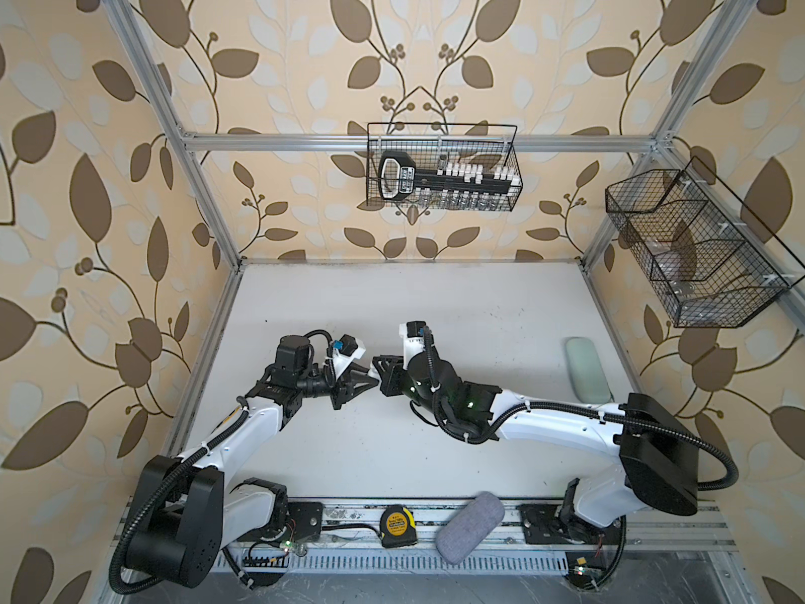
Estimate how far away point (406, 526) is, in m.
0.722
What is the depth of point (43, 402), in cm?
58.9
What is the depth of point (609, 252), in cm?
117.7
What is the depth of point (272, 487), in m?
0.671
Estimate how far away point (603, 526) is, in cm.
61.1
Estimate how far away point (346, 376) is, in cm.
73.5
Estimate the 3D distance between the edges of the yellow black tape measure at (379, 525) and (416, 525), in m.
0.073
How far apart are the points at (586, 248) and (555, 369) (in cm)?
47.0
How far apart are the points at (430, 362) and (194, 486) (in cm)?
33.6
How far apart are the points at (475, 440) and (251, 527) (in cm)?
38.6
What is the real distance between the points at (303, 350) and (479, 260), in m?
0.760
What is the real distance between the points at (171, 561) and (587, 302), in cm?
114.4
